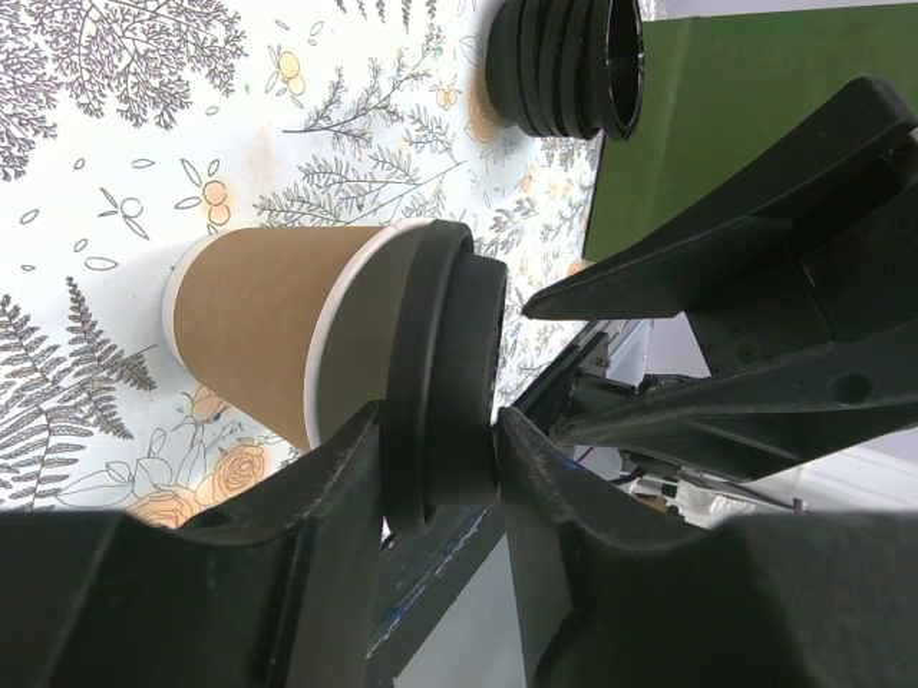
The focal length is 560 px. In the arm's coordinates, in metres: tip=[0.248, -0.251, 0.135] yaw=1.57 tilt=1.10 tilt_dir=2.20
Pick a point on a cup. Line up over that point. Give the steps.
Cup: at (281, 314)
Spot straight below the gripper: (181, 342)
Gap right in the image ~ -0.014 m (measured in the arm's xy plane; from this camera angle, the point appears right of the landing spot)
Gap up in the image ~ 0.025 m
Image right, in the arm's axes = (cos(yaw), sin(yaw)) = (cos(1.57), sin(1.57)) = (0.001, 1.000)
Image up, in the arm's axes = (-sin(yaw), cos(yaw)) = (-1.000, 0.001)
Move = gap right * image right + gap up * image up = -0.014 * (0.001, 1.000) + 0.025 * (-1.000, 0.001) = (-0.025, -0.014) m
Target = tip + move = (0.248, -0.251) + (-0.025, -0.014) = (0.223, -0.265) m
Distance to move = sqrt((-0.025)**2 + (-0.014)**2) = 0.029 m
Lined up already (within 0.02 m)? 0.029 >= 0.02, so no
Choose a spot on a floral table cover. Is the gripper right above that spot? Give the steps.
Floral table cover: at (164, 122)
Spot straight below the gripper: (181, 342)
Gap right in the image ~ 0.004 m
Gap up in the image ~ 0.077 m
Image right, in the arm's axes = (cos(yaw), sin(yaw)) = (cos(1.57), sin(1.57)) = (0.001, 1.000)
Image up, in the arm's axes = (-sin(yaw), cos(yaw)) = (-1.000, 0.001)
Move = gap right * image right + gap up * image up = 0.004 * (0.001, 1.000) + 0.077 * (-1.000, 0.001) = (-0.077, 0.004) m
Target = tip + move = (0.248, -0.251) + (-0.077, 0.004) = (0.171, -0.247) m
Distance to move = sqrt((-0.077)**2 + 0.004**2) = 0.077 m
Lined up (within 0.02 m)? 0.077 >= 0.02, so no
